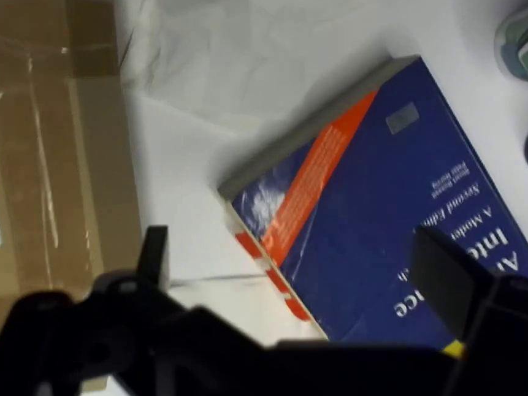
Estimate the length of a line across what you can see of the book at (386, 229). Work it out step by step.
Real span ≈ 17.9 cm
Edge pixels: (291, 290), (484, 168)
Apparent span = √((484 - 291)² + (290 - 168)²) = 228 px
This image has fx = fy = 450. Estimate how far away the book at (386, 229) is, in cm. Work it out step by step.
Distance from the camera = focal length × real span / apparent span = 450 × 17.9 / 228 = 35.3 cm
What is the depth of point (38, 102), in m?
0.287
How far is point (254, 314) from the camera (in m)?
0.399
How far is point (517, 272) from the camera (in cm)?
36.9
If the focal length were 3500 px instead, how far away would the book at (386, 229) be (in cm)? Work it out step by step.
Distance from the camera = focal length × real span / apparent span = 3500 × 17.9 / 228 = 274.8 cm
